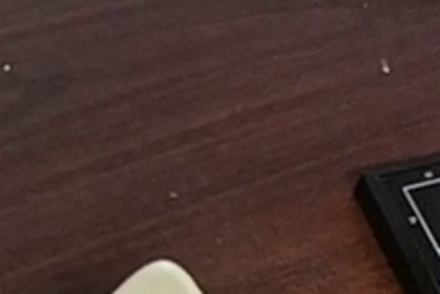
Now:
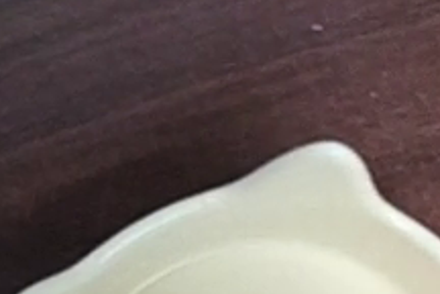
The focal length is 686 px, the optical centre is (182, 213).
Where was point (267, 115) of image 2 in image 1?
[138, 262]
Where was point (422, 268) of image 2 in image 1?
out of view
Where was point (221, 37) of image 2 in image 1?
[101, 208]
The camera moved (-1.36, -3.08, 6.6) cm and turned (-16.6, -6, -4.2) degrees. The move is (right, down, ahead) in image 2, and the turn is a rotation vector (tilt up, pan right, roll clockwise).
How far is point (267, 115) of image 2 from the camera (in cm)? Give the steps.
Same point in image 1: (138, 262)
Lens distortion: small
Without the rotation = (138, 262) rotated by (16.6, 6, 4.2) degrees = (214, 60)
Disparity in y = 60 - 115 = -55 px
Pixels from centre = 60 - 213 = -153 px
Depth = (focal length * move down - pixels from centre * move ahead) / disparity = (686 * (-3.08) - (-153) * 6.6) / (-55) = (-2112.88 - (-1009.8)) / (-55) = -1103.08 / (-55) = 20.1 cm
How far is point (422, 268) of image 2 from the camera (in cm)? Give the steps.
Same point in image 1: out of view, so can't triangulate
Estimated depth ~ 16.3 cm
